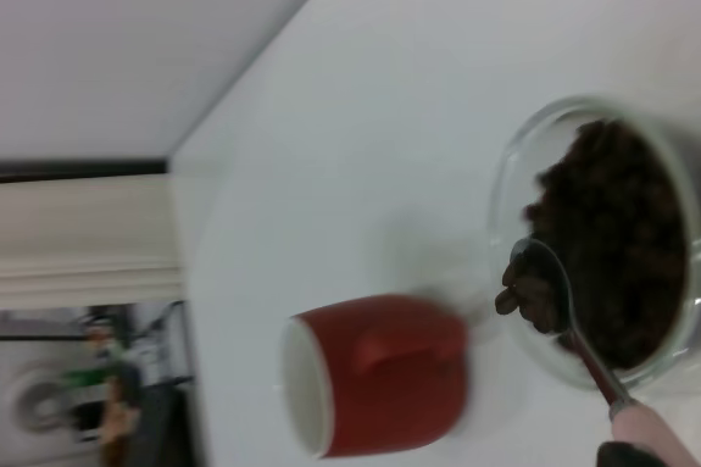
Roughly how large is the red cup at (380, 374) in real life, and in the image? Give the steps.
True size ≈ 10.6 cm
Endpoints: (284, 381), (465, 368)
Apparent size = √((465 − 284)² + (381 − 368)²) = 181 px
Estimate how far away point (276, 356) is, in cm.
70.4
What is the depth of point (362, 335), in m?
0.371
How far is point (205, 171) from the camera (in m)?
0.845
